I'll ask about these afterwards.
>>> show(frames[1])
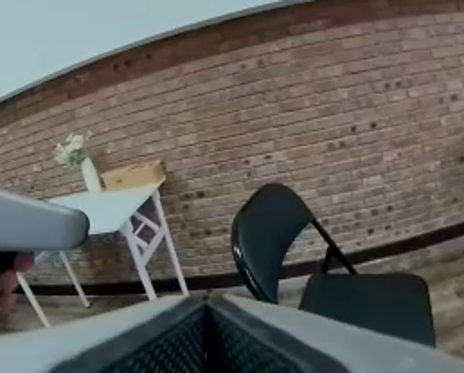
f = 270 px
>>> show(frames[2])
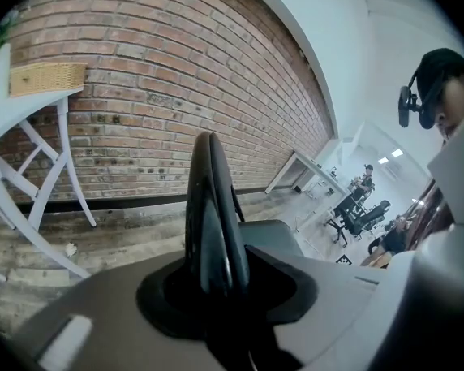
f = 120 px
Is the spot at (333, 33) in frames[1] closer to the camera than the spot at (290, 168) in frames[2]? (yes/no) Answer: Yes
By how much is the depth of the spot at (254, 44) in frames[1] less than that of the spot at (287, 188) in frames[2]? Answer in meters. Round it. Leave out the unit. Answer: 1.2
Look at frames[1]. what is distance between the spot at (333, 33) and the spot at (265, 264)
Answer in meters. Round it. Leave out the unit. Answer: 1.1
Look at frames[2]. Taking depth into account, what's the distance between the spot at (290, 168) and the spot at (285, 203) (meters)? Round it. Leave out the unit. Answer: 0.6
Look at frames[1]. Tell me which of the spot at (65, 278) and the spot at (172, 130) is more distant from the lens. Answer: spot at (65, 278)
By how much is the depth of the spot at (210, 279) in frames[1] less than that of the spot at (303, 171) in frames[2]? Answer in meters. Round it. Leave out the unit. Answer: 0.8
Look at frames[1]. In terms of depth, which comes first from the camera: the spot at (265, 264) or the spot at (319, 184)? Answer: spot at (265, 264)
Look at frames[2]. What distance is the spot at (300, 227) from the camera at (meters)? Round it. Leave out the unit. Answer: 1.4
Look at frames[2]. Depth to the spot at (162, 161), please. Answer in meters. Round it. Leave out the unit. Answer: 0.7
